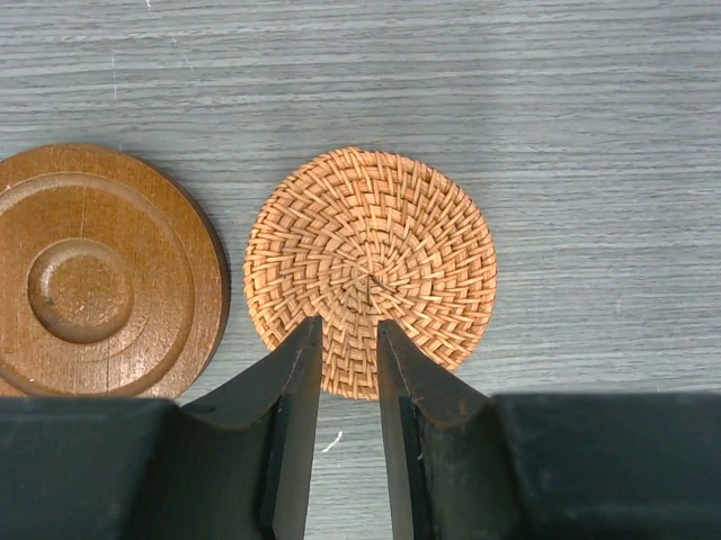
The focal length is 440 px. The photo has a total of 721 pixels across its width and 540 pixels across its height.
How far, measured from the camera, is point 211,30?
166mm

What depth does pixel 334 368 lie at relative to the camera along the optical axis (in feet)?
0.57

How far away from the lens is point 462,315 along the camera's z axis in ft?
0.57

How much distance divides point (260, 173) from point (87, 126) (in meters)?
0.07

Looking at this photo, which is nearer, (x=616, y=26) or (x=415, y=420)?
(x=415, y=420)

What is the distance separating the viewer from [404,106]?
6.70 inches

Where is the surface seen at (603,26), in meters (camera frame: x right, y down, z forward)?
(0.095, -0.096, 0.168)

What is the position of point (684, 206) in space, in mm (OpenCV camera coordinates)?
(132, -28, 176)

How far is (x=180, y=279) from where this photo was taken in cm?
16.7

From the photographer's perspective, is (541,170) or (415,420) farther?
(541,170)

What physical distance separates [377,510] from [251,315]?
0.10 m

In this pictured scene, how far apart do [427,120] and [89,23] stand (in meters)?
0.13

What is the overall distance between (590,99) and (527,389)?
0.12 metres

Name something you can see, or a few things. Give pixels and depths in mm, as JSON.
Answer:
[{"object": "woven end coaster", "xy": [371, 271], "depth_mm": 170}]

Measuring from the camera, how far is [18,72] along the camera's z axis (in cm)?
16.7

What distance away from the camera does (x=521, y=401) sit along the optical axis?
0.112ft

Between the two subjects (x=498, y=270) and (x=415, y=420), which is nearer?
(x=415, y=420)

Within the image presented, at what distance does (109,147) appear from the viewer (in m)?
0.17
